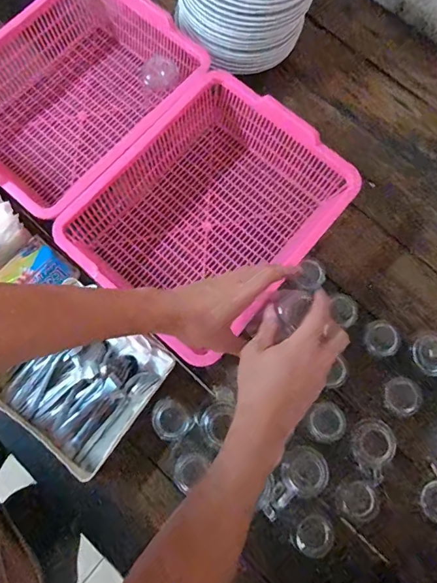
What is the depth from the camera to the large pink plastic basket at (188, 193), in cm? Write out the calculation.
Opposite edges: (101, 286), (283, 106)
Physical span across the line of sight: about 41.1 cm
Span in the image = sqrt((283 - 101)^2 + (286 - 106)^2) = 256 px
Focal length: about 420 px
Depth = focal length * physical span / span in the image = 420 * 41.1 / 256 = 67.4 cm
